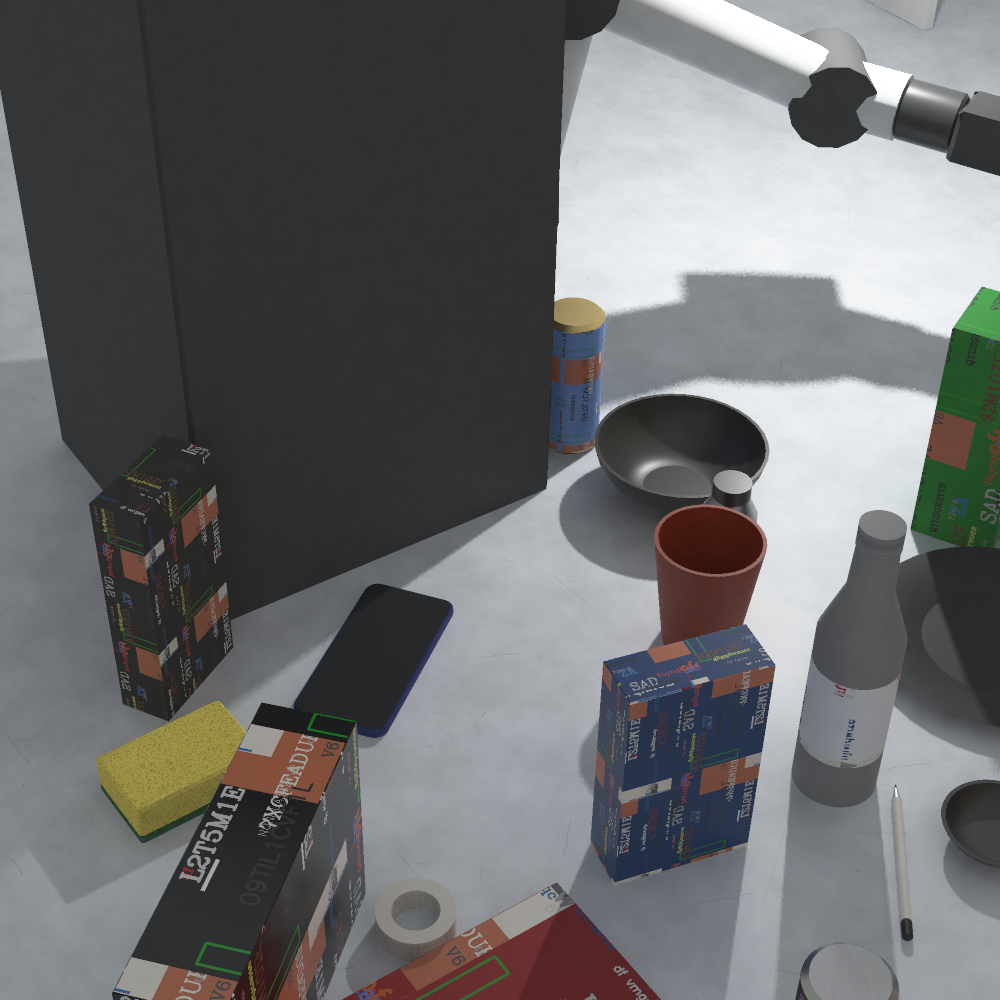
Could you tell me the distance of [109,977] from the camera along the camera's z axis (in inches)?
43.03

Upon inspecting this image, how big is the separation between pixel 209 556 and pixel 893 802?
1.692 feet

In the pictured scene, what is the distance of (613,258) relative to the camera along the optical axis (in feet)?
5.89

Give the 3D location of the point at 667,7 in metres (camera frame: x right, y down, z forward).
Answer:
(0.139, -0.408, 1.434)

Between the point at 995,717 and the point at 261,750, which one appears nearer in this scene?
the point at 261,750

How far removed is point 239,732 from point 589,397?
0.46 m

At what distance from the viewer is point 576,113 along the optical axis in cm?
205.9

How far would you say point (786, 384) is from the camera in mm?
1620

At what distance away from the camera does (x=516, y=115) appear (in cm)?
124.9

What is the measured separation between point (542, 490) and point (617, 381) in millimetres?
182

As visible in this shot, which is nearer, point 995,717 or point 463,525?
point 995,717

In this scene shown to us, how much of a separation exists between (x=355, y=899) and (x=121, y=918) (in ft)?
0.51

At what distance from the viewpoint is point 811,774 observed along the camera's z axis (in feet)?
3.96

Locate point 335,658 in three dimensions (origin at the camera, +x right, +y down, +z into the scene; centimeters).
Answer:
(-12.4, 12.0, 131.1)

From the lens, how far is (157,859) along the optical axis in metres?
1.17

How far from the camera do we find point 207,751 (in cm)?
120.1

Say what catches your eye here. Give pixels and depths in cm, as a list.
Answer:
- bowl [676,449]: 152.2 cm
- cup [708,552]: 133.7 cm

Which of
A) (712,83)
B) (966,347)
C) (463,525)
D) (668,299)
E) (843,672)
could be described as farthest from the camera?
(712,83)
